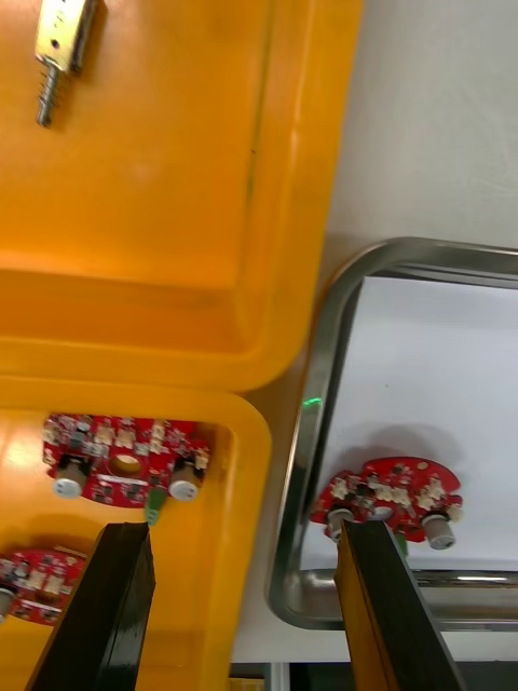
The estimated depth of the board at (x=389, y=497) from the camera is 25.5 cm.
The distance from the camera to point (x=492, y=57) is 18.4 cm.
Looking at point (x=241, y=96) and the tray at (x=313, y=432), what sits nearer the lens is point (x=241, y=96).
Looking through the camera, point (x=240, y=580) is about 20.3 cm away.
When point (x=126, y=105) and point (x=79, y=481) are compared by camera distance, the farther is point (x=79, y=481).
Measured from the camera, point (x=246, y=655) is 33.1 cm away.
